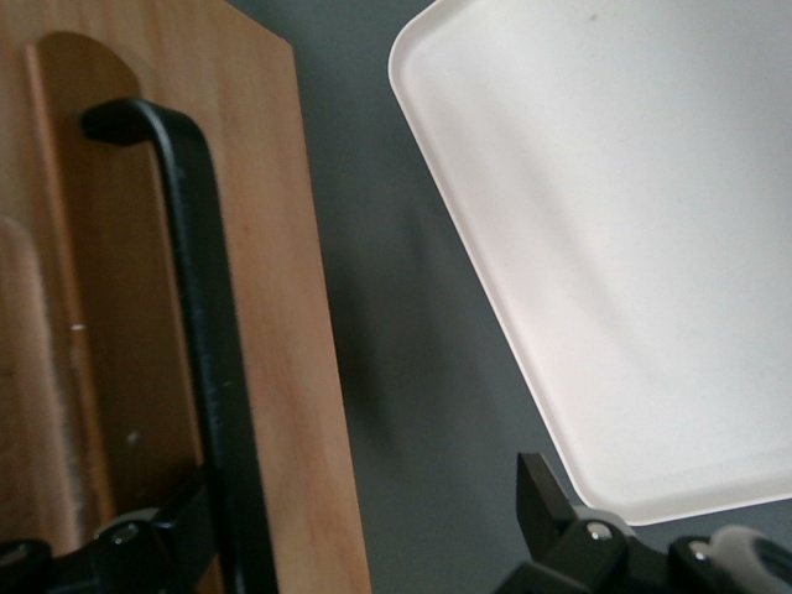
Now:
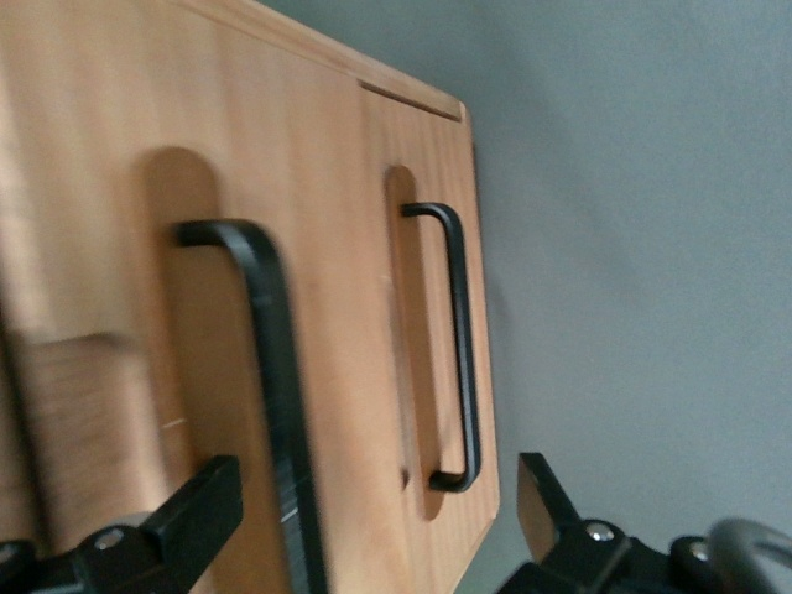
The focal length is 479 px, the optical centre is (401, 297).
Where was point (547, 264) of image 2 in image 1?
hidden
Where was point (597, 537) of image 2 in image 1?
on the gripper
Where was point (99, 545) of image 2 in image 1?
on the gripper
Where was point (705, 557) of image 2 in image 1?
on the gripper
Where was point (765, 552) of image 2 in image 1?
on the gripper
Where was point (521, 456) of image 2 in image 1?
on the gripper
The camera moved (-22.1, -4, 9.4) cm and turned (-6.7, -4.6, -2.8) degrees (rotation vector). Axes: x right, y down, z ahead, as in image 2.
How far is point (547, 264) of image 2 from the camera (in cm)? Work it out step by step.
In image 1: hidden, so can't triangulate
Depth by eye ≈ 36.6 cm
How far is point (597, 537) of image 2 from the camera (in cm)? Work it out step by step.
In image 1: it moves with the camera, so can't triangulate
Depth by eye ≈ 9.2 cm
